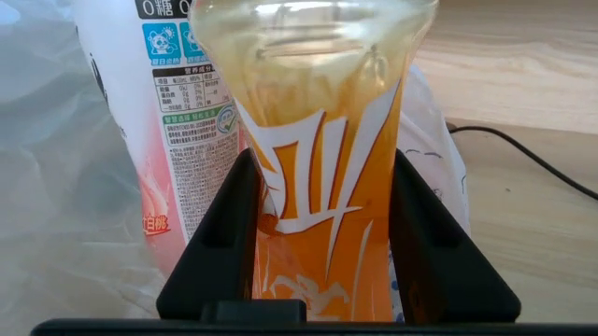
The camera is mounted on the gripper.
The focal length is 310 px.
Question: Depth of the pink bottle at (177, 121) from the viewer (m)?
Answer: 0.12

Question: distance camera pixel (56, 105)
Measure in m.
Answer: 0.18

Question: Say the depth of pixel (424, 113). Measure in m.
Answer: 0.18

Question: how far away is pixel (557, 229) from the pink bottle at (177, 121)
Measure in m.
Answer: 0.28

Question: Which object lies further away from the lens, pixel (557, 229) or pixel (62, 195)?
Answer: pixel (557, 229)

Question: How far is pixel (201, 174) from where the picture was taken (m)?
Answer: 0.13

Question: How far does the camera sit from pixel (152, 175) (m)?
Answer: 0.13

Question: What depth does the camera see pixel (45, 35) at (m)?
Answer: 0.14

